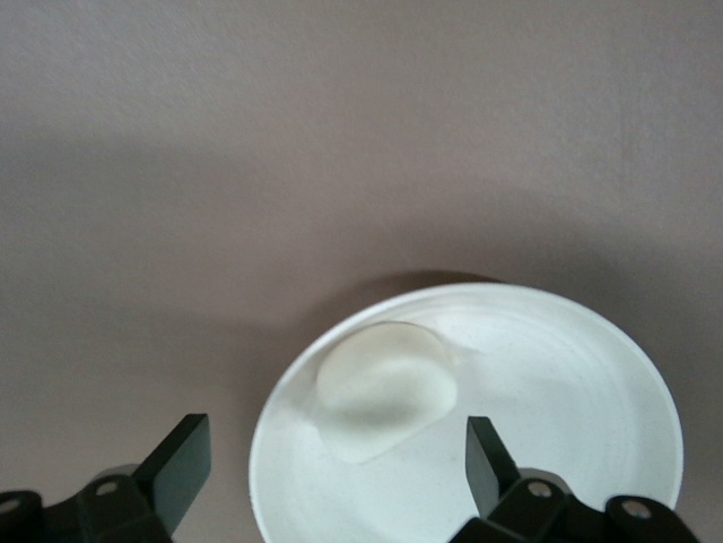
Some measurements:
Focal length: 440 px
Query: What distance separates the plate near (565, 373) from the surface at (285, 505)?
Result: Around 14.8 centimeters, point to point.
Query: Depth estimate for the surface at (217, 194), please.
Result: 19.1 centimeters, roughly.
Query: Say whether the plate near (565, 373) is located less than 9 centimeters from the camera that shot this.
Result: nope
